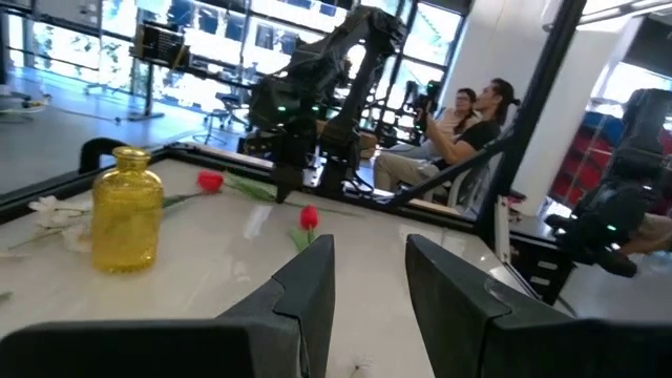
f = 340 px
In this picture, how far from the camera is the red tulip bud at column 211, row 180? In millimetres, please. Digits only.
636
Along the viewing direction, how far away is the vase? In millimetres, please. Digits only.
344
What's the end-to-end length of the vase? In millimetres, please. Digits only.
134
